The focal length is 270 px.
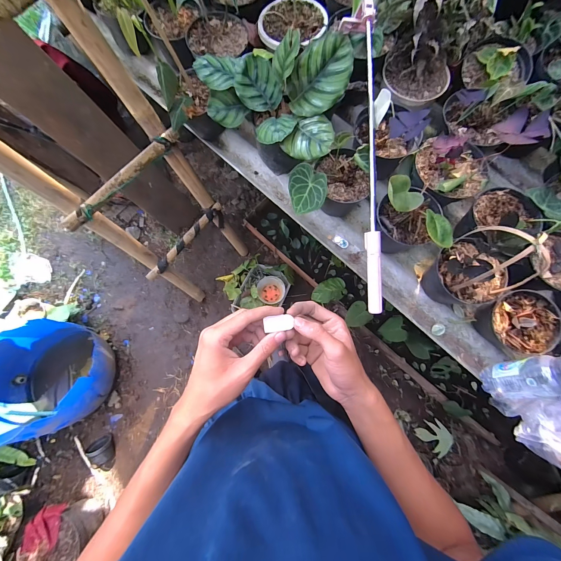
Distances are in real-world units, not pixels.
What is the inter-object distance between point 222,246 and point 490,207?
4.181 ft

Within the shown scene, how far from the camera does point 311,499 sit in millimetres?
225

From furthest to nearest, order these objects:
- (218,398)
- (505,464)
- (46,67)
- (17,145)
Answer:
(505,464), (17,145), (46,67), (218,398)

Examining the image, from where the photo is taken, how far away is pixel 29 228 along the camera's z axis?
68.68 inches

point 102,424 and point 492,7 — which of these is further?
point 102,424

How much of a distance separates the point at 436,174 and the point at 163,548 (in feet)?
2.201

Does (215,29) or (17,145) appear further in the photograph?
(17,145)

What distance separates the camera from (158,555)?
0.187m

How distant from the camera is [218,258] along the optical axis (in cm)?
151.2

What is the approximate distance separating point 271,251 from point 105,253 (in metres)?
1.033

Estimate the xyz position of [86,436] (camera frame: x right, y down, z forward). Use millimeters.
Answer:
(-1019, 819, 1392)

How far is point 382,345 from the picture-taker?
4.400 feet

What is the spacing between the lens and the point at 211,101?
573 mm

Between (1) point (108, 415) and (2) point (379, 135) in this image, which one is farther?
(1) point (108, 415)

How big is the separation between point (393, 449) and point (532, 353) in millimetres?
371

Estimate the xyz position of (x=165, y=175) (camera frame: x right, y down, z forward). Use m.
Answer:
(-0.574, -0.523, 1.327)

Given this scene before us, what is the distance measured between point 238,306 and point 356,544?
1.227 metres

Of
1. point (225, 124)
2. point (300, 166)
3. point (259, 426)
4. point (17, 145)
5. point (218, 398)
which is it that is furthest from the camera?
point (17, 145)

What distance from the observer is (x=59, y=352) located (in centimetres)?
153.4

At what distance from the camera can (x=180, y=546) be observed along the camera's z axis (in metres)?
0.193

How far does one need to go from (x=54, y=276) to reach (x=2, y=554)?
1339 mm

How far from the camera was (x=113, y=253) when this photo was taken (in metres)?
1.639

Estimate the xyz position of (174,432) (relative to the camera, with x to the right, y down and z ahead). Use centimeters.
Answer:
(-11.5, 16.4, 28.7)
